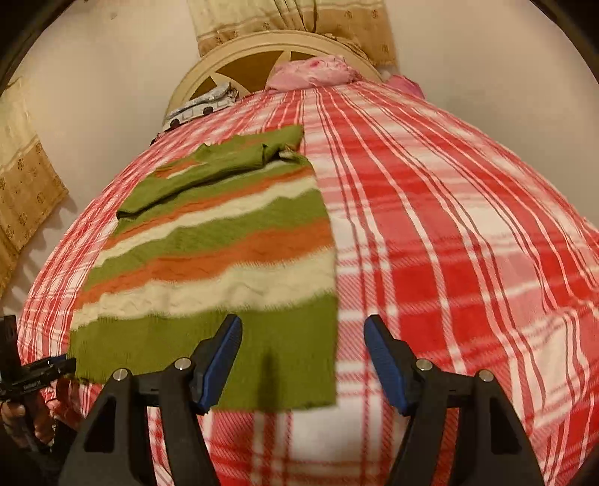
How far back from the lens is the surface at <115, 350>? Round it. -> Roughly 17 cm.
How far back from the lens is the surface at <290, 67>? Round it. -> Roughly 112 cm.
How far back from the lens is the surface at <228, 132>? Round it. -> Roughly 62 cm.
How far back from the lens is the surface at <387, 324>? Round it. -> Roughly 14 cm.
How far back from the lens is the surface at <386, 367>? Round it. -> Roughly 8 cm.
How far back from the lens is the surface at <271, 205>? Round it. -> Roughly 24 cm.
